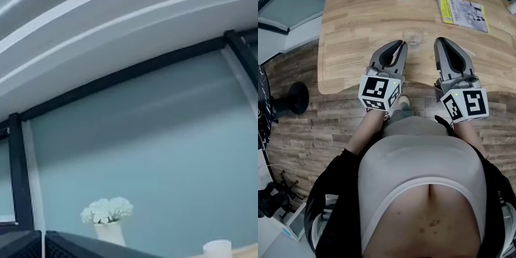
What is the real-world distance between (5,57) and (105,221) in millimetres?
1139

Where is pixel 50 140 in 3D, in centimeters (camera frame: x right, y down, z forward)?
(-54.0, 7.3, 115.4)

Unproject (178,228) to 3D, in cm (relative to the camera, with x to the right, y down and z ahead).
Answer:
(30.1, 51.6, 93.4)

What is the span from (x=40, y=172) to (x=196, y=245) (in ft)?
3.52

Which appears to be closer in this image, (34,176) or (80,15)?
(80,15)

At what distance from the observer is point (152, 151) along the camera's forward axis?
1.07 metres

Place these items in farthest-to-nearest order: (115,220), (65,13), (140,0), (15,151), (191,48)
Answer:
(191,48)
(15,151)
(140,0)
(65,13)
(115,220)

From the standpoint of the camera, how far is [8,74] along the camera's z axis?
976 millimetres

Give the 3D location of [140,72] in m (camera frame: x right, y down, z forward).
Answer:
(0.083, -0.363, 1.196)

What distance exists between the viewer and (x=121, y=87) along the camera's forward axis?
47.94 inches

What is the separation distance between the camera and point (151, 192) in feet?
3.29

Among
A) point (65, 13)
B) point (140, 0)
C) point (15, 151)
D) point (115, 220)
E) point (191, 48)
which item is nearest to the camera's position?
point (115, 220)

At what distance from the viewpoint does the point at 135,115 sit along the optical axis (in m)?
1.15

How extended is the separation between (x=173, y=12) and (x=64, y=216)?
1345 millimetres

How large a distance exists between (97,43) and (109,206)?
0.84m

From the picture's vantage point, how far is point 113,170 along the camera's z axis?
105.5cm

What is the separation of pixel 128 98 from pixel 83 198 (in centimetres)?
69.7

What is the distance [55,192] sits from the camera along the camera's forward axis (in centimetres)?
103.5

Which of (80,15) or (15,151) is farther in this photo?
(15,151)

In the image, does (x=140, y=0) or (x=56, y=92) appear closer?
(x=140, y=0)

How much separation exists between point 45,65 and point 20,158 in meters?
0.67

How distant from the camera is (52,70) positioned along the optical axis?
941 millimetres

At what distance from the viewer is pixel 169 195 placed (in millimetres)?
991
